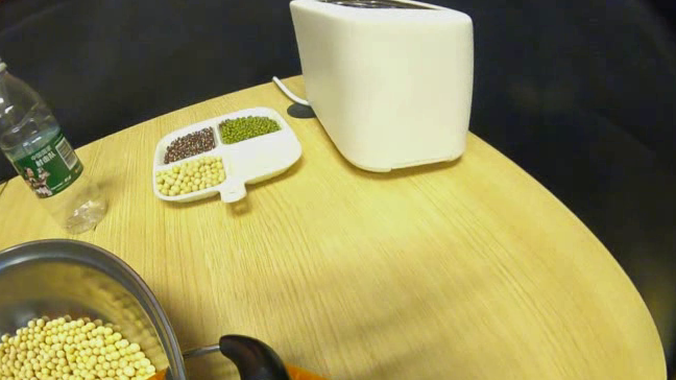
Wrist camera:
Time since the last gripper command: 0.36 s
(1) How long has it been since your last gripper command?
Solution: 0.36 s
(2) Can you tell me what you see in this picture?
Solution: I see a light wooden table holding a white appliance that looks like a toaster, a divided white tray with beans in three of its sections, a clear plastic bottle with a green label, and a metal bowl of pale yellow beans, with a black and orange object at the bottom edge.
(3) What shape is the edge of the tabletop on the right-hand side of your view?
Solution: It is rounded, sweeping round in a smooth curve.
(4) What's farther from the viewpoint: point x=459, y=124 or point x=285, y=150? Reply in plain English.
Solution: I think point x=285, y=150.
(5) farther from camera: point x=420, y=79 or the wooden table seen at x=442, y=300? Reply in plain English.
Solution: Probably point x=420, y=79.
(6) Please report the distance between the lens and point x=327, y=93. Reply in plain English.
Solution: 311 millimetres.
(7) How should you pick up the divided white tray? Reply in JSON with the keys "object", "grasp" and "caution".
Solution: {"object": "divided white tray", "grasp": "hold it firmly by the rim and lift it slowly", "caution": "keep it level so the loose beans don't spill or mix"}
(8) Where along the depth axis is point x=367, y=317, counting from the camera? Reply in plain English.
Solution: That's 199 millimetres.
